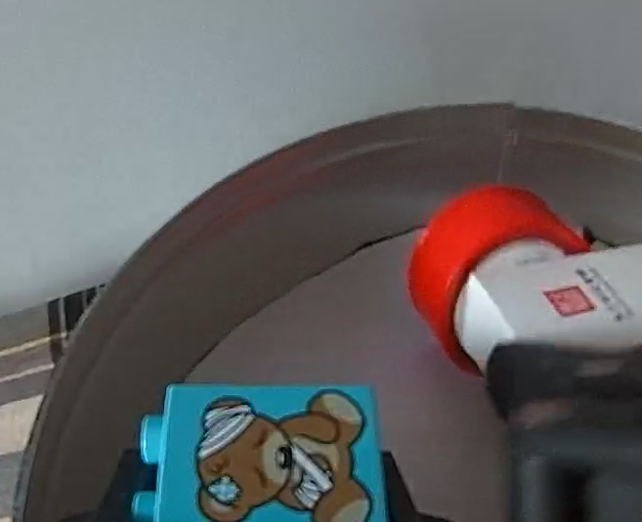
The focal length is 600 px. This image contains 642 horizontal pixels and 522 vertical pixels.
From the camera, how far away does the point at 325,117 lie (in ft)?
0.767

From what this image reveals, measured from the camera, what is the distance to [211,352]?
18.6 cm

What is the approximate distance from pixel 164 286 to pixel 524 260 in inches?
3.86

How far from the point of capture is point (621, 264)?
14.7cm

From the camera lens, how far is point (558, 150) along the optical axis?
0.202 meters

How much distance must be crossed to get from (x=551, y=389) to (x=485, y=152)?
114 millimetres

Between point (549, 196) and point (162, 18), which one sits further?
point (549, 196)

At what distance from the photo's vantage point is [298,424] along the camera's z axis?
0.097 meters

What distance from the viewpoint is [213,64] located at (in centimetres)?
20.2

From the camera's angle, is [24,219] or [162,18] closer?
[162,18]

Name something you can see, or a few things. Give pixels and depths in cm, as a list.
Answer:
- round silver tin [118,326]: 14.0 cm

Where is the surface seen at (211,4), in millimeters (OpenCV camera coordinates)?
(-35, -88, 188)

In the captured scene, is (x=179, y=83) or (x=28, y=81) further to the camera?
(x=179, y=83)

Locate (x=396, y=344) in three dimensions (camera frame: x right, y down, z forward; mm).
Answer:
(25, 27, 194)

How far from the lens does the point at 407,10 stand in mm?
217

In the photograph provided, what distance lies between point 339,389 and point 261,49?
0.144 meters

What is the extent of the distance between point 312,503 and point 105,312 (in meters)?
0.073

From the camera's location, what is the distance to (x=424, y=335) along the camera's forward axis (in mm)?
196
